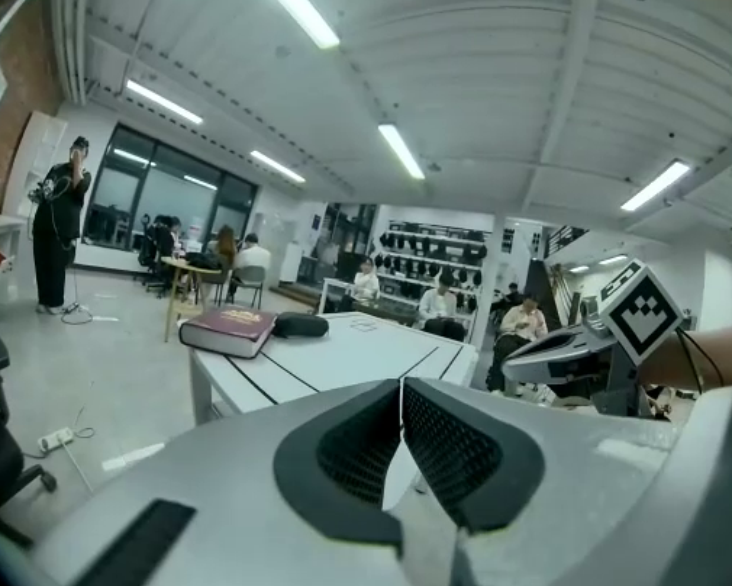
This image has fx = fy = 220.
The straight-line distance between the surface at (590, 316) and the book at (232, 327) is 59 centimeters.
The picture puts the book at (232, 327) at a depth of 44 centimeters.
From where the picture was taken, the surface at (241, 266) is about 312 centimeters away.
